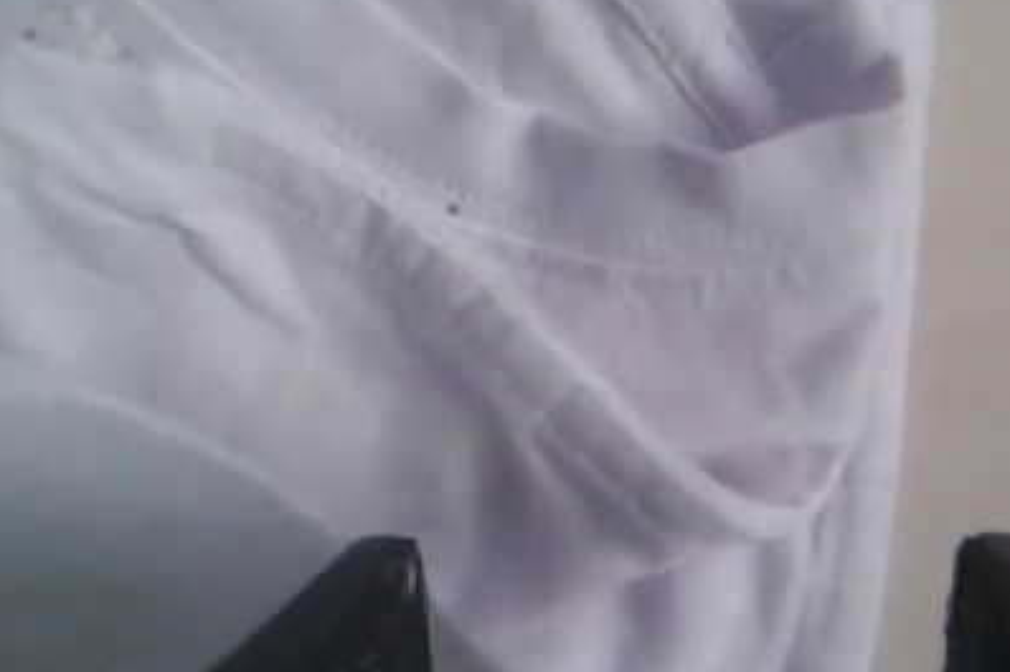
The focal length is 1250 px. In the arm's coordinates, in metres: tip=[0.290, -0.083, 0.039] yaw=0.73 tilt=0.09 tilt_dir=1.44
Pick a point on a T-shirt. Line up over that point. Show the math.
T-shirt: pixel (506, 277)
Where the gripper would land: (666, 437)
Gap right in the image ~ -0.020 m
Gap up in the image ~ 0.019 m
Image right, in the arm's axes = (cos(yaw), sin(yaw)) = (cos(0.73), sin(0.73)) = (0.745, 0.667)
Image up, in the arm's axes = (-sin(yaw), cos(yaw)) = (-0.667, 0.745)
Move = gap right * image right + gap up * image up = -0.020 * (0.745, 0.667) + 0.019 * (-0.667, 0.745) = (-0.028, 0.001) m
Goal = tip + move = (0.290, -0.083) + (-0.028, 0.001) = (0.262, -0.082) m
Distance to move = sqrt((-0.028)**2 + 0.001**2) = 0.028 m
Lined up to begin with (within 0.02 m)? 0.028 >= 0.02, so no
